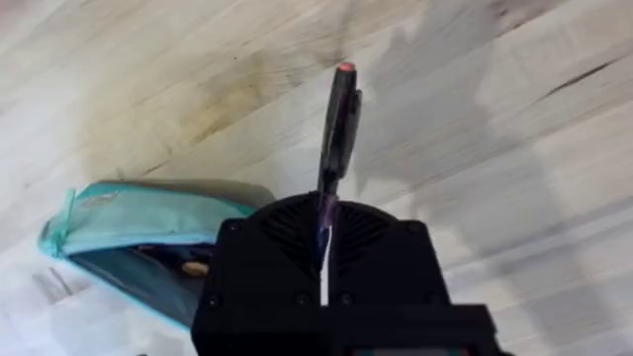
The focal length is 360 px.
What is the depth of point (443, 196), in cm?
33.9
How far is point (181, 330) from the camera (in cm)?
44.6
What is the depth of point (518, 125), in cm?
30.9
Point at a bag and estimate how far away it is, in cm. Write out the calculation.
Pixel: (133, 231)
Endpoints: (112, 286), (164, 189)
Size in pixels = sqrt((164 - 112)**2 + (286 - 189)**2) = 110 px
Physical size ~ 10.2 cm
Distance from the camera = focal length * physical size / size in pixels = 360 * 10.2 / 110 = 33.4 cm
